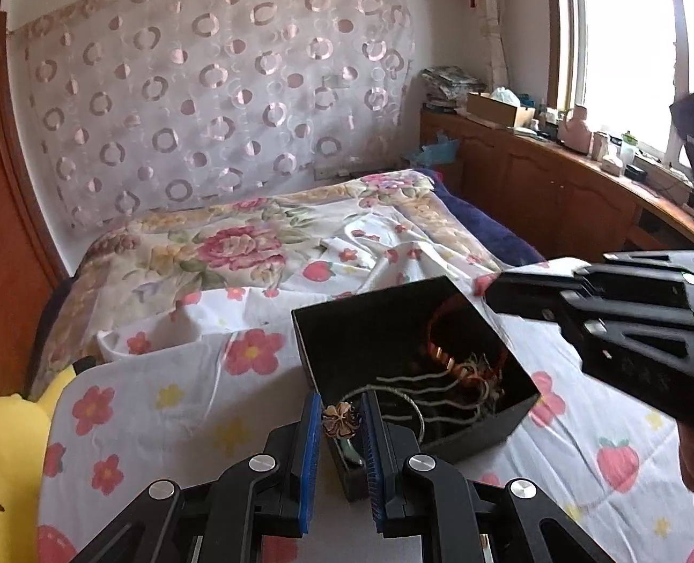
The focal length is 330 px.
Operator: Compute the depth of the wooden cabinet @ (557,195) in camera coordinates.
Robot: Around 123 cm.
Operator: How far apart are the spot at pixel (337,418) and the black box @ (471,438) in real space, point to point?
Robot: Around 9 cm.
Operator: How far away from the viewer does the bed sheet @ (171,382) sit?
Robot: Around 25 cm.
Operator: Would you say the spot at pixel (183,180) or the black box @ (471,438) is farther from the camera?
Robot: The spot at pixel (183,180).
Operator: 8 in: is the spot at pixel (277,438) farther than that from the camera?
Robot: No.
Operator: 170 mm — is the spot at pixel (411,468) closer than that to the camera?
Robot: Yes.
